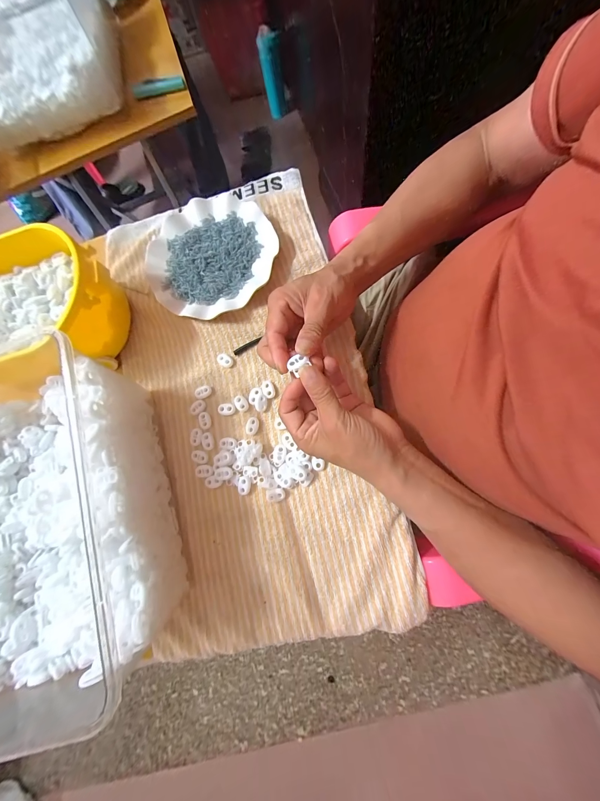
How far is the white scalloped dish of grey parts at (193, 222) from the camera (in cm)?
38.0
